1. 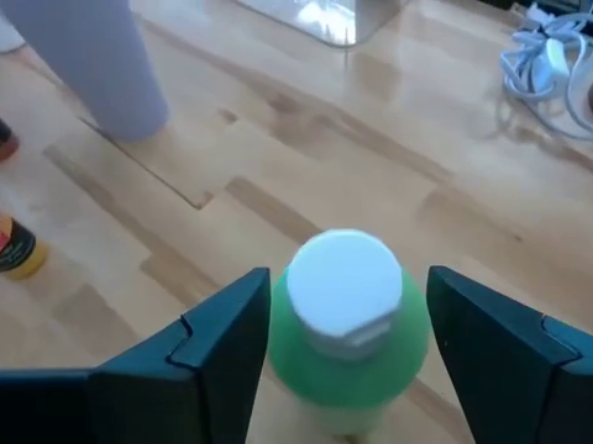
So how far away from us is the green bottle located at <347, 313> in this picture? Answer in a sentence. The distance from the camera to the green bottle located at <347, 313> comes out to 9.0 cm.
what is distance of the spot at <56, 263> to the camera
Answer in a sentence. From where the picture was taken, the spot at <56, 263> is about 29.6 cm away.
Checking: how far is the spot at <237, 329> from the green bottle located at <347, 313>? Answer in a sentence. The actual distance between the spot at <237, 329> and the green bottle located at <347, 313> is close to 2.7 cm.
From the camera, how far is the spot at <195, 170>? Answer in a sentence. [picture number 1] From the lens, the spot at <195, 170> is about 32.4 cm away.
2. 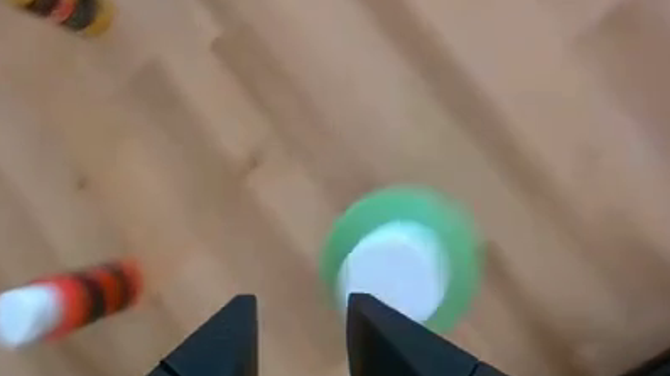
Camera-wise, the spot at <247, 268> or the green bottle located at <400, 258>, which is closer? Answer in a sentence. Comparing the spot at <247, 268> and the green bottle located at <400, 258>, the smaller distance from the camera belongs to the green bottle located at <400, 258>.
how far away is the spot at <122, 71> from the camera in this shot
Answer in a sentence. The distance from the camera to the spot at <122, 71> is 33.6 cm.
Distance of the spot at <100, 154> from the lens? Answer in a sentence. Seen from the camera, the spot at <100, 154> lies at a depth of 34.0 cm.
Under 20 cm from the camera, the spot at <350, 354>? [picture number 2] yep
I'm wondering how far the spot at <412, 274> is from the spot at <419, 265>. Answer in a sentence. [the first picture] Measured in 3D, the distance from the spot at <419, 265> to the spot at <412, 274> is 0.8 cm.
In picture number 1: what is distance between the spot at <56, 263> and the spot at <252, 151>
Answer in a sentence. distance from the spot at <56, 263> to the spot at <252, 151> is roughly 16.6 cm
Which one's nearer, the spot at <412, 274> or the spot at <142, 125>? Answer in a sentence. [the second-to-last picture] In the depth comparison of the spot at <412, 274> and the spot at <142, 125>, the closer one is the spot at <412, 274>.
